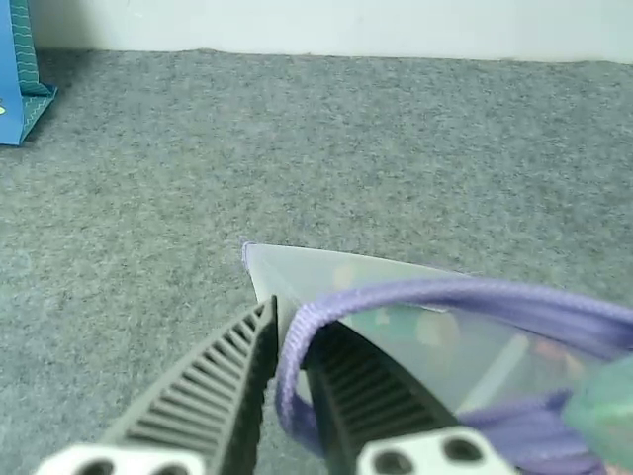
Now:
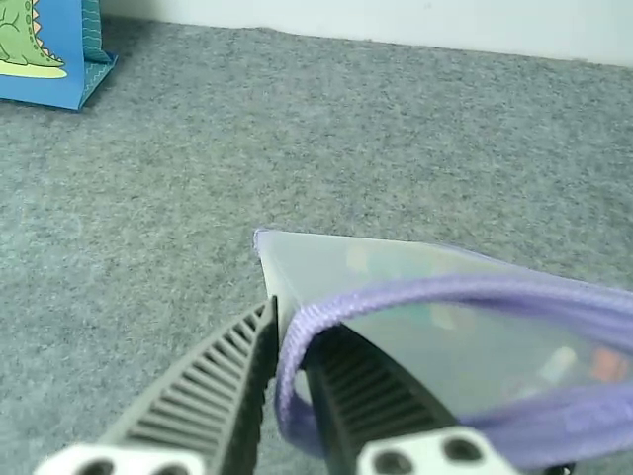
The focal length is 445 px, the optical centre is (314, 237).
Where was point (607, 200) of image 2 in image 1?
[542, 189]
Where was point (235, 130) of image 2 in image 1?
[182, 152]
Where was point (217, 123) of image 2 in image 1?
[163, 146]
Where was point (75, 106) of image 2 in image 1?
[16, 141]
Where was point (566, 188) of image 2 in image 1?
[503, 181]
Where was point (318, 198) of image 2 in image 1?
[269, 212]
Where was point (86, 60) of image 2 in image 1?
[24, 94]
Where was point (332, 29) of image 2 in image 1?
[271, 46]
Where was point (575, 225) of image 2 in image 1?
[513, 215]
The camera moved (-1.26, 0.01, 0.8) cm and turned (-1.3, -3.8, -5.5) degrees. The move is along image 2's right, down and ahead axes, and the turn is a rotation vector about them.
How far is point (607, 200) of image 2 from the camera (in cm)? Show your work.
In image 1: (542, 189)
Lens distortion: small
With the camera's turn undone = (542, 189) rotated by (1.3, 3.8, 5.5) degrees = (585, 201)
Parallax in x = 585 - 607 = -22 px
Pixels from centre = 585 - 314 = 271 px
Depth = (focal length × move right - pixels from centre × move ahead) / parallax = (445 × (-1.26) - 271 × 0.8) / (-22) = (-560.7 - 216.8) / (-22) = -777.5 / (-22) = 35.3 cm
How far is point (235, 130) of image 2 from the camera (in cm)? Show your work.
In image 1: (182, 152)
Lens distortion: small
With the camera's turn undone = (182, 152) rotated by (1.3, 3.8, 5.5) degrees = (222, 132)
Parallax in x = 222 - 235 = -13 px
Pixels from centre = 222 - 314 = -92 px
Depth = (focal length × move right - pixels from centre × move ahead) / parallax = (445 × (-1.26) - (-92) × 0.8) / (-13) = (-560.7 - (-73.6)) / (-13) = -487.1 / (-13) = 37.5 cm
